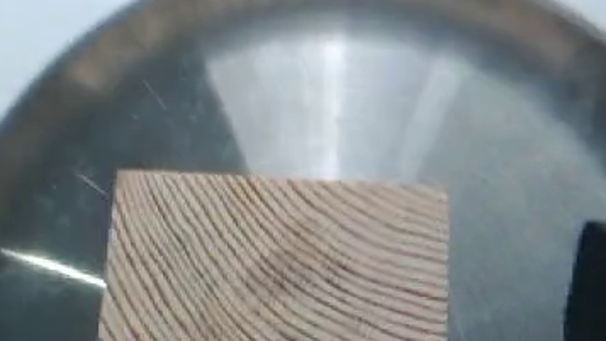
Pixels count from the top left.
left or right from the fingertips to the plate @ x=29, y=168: left
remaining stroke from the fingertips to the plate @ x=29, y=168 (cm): 15.8
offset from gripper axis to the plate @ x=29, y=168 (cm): left 7.0, down 5.2
